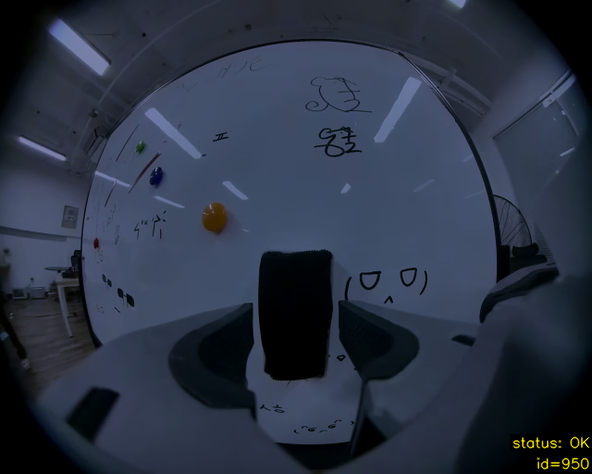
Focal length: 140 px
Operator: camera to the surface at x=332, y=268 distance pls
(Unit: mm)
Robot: 122 millimeters
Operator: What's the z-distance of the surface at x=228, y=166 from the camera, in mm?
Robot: 141 millimeters
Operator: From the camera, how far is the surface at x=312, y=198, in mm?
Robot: 130 millimeters
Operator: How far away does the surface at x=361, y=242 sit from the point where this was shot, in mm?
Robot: 122 millimeters
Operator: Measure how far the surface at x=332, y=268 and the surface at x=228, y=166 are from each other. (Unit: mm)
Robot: 157 millimeters
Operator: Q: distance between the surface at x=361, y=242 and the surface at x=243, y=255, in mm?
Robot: 112 millimeters
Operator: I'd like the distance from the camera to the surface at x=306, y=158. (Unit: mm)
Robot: 134 millimeters
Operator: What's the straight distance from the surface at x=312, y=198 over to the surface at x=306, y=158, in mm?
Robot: 45 millimeters
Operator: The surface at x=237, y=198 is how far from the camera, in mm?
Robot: 136 millimeters
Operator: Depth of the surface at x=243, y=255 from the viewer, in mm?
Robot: 129 millimeters
